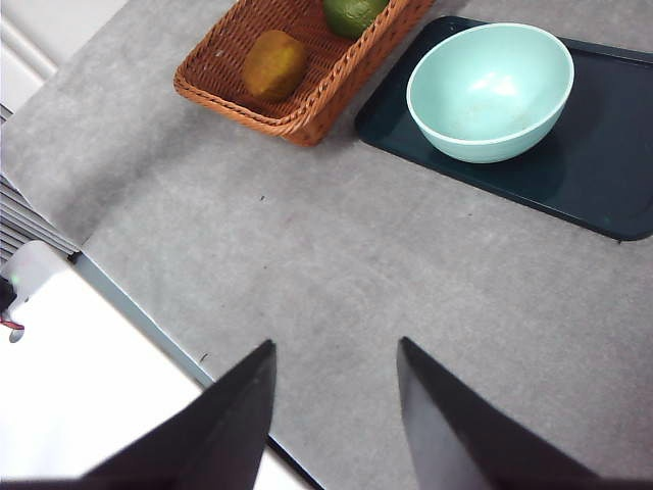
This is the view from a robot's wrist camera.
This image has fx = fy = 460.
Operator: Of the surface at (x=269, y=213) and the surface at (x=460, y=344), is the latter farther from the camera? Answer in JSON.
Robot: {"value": false}
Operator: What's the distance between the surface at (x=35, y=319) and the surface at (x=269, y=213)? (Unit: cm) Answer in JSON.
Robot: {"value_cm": 27.0}
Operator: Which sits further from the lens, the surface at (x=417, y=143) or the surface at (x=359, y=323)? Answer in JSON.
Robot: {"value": "surface at (x=417, y=143)"}
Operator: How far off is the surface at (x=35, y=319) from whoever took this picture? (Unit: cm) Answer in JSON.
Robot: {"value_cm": 47.5}
